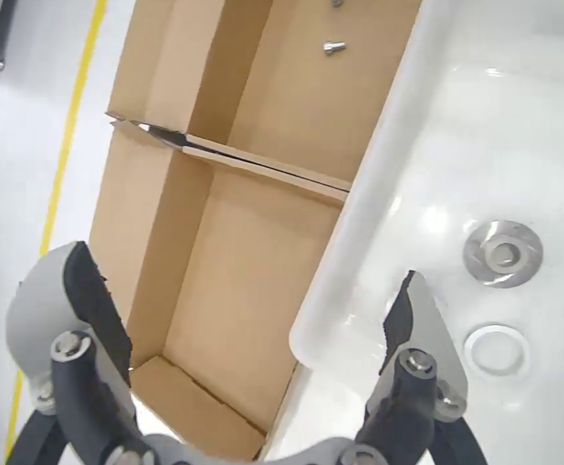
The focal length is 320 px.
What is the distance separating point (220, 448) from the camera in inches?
12.83

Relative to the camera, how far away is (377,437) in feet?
0.220

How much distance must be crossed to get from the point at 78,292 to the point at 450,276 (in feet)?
0.982

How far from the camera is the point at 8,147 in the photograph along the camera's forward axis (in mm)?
2146

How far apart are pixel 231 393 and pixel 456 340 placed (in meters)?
0.266

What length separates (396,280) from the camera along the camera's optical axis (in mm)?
313

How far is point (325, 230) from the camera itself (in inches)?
13.75

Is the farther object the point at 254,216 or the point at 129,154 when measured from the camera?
the point at 129,154

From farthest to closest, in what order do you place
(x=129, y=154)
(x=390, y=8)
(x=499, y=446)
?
(x=129, y=154)
(x=390, y=8)
(x=499, y=446)

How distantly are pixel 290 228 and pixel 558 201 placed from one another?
0.236 meters

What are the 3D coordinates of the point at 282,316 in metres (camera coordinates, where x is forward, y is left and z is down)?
(0.362, -0.001, 0.097)

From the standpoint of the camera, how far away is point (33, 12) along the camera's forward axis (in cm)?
206.4

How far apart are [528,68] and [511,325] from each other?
8.53 inches

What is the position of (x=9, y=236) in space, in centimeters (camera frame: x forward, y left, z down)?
(211.5, 205.6, 1.8)

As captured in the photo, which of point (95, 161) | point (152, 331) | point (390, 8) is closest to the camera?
point (390, 8)

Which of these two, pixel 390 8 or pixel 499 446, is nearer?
pixel 499 446

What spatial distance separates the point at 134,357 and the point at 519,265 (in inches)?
17.81

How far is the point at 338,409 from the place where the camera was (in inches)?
12.85

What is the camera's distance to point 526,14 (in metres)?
0.227

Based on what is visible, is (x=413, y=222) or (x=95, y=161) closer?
(x=413, y=222)

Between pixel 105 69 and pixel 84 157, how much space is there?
503 millimetres

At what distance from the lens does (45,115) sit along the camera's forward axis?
6.377ft

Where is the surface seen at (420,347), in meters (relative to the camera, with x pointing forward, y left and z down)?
(0.091, -0.040, 0.033)
